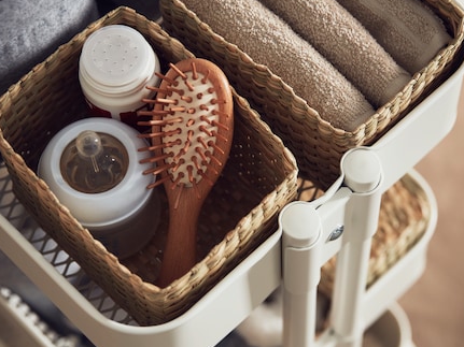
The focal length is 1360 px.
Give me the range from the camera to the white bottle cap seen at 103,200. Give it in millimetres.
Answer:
854 mm
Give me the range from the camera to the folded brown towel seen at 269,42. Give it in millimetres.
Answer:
880 mm
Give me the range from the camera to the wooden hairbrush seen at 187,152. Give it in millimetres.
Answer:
848 mm
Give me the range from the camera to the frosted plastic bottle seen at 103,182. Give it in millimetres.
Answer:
873 mm
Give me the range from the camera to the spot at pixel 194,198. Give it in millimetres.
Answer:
867 mm
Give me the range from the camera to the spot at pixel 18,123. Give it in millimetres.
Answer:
881 mm
